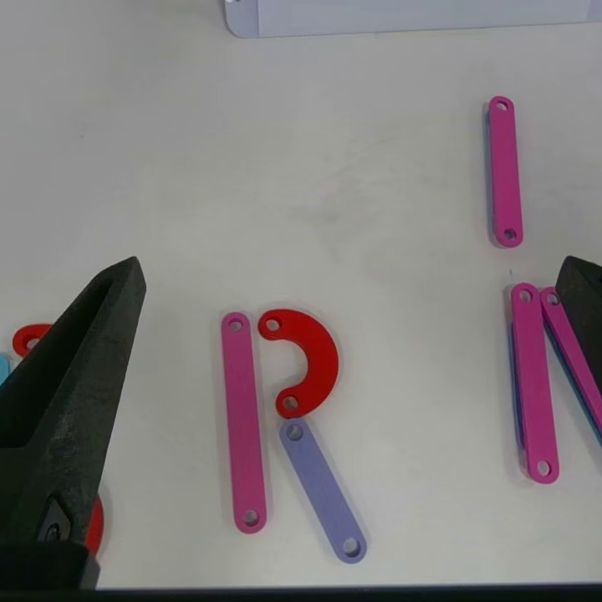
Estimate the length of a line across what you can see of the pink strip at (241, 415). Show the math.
Physical size ~ 12.9 cm
Endpoints: (234, 313), (251, 533)
Apparent size = sqrt((251 - 234)**2 + (533 - 313)**2) = 221 px
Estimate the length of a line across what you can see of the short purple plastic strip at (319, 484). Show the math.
Physical size ~ 8.8 cm
Endpoints: (287, 420), (358, 561)
Apparent size = sqrt((358 - 287)**2 + (561 - 420)**2) = 158 px
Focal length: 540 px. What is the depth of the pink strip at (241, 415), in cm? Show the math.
Distance = focal length * physical size / apparent size = 540 * 12.9 / 221 = 31.5 cm
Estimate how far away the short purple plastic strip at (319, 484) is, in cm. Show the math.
Distance = focal length * physical size / apparent size = 540 * 8.8 / 158 = 30.1 cm
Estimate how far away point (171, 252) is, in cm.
35.8
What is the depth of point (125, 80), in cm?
40.4
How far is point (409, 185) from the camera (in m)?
0.40
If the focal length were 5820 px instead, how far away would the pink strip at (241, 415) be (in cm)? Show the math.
Distance = focal length * physical size / apparent size = 5820 * 12.9 / 221 = 339.7 cm
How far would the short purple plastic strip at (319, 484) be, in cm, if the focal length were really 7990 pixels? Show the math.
Distance = focal length * physical size / apparent size = 7990 * 8.8 / 158 = 445.0 cm
